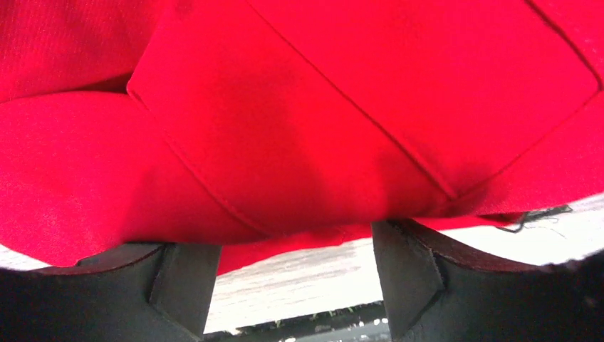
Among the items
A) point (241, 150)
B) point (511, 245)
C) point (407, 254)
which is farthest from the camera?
point (511, 245)

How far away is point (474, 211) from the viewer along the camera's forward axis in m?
0.143

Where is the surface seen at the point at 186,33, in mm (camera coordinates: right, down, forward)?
(-49, -59, 130)

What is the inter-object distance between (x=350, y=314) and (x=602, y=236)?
0.488ft

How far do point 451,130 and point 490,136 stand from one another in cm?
1.9

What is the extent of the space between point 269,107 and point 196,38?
0.141 feet

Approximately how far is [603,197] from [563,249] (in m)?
0.035

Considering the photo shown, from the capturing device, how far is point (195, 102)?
12.9cm

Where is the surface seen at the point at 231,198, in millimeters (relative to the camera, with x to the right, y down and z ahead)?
(-30, 11, 131)

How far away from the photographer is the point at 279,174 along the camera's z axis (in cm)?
13.1

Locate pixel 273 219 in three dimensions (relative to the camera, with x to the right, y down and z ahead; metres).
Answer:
(-0.013, 0.021, 0.137)

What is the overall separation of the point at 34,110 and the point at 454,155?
183 millimetres

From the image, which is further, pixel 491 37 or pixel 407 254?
pixel 491 37

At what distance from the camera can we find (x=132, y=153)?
12.6 cm

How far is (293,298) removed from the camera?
0.185 m

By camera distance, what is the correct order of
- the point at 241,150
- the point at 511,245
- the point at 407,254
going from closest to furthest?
the point at 407,254 → the point at 241,150 → the point at 511,245

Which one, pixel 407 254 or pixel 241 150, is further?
pixel 241 150

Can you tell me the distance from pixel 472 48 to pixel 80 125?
17.0 cm

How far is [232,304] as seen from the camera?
0.188m

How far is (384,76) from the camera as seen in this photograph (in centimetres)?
13.1

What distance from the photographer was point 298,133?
12.9 centimetres

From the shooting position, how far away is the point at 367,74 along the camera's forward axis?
0.431ft
